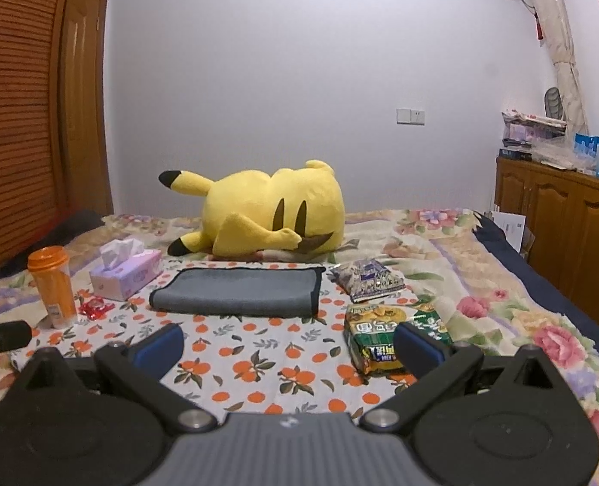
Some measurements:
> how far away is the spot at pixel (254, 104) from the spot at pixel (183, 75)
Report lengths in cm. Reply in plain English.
~51.9 cm
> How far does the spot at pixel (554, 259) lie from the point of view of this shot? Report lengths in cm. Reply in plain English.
I'd estimate 115.1 cm.
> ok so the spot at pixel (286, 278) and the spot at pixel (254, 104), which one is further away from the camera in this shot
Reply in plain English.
The farther one is the spot at pixel (254, 104).
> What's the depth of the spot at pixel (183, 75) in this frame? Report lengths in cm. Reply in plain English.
171.0 cm.
